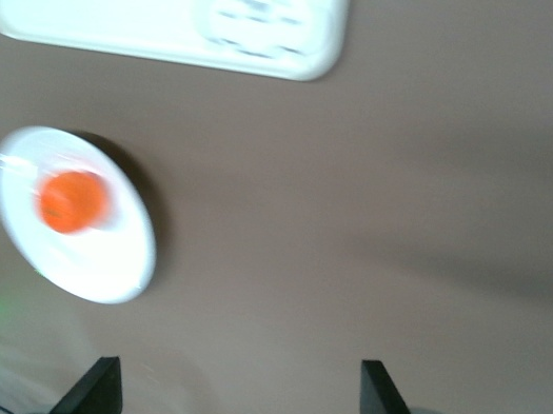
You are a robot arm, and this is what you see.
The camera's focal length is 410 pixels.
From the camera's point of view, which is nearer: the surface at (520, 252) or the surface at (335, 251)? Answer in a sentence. In the comparison between the surface at (520, 252) and the surface at (335, 251), the closer to the camera is the surface at (520, 252).
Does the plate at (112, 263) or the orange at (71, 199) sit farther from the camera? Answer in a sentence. Out of the plate at (112, 263) and the orange at (71, 199), the one further from the camera is the plate.
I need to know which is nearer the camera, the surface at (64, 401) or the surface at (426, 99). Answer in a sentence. In this photo, of the surface at (64, 401) and the surface at (426, 99), the one closer to the camera is the surface at (64, 401).
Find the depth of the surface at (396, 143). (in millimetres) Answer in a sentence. The distance between the lens and the surface at (396, 143) is 355 mm.
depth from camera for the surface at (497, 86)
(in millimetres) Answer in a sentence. The distance between the camera and the surface at (497, 86) comes out to 315 mm.
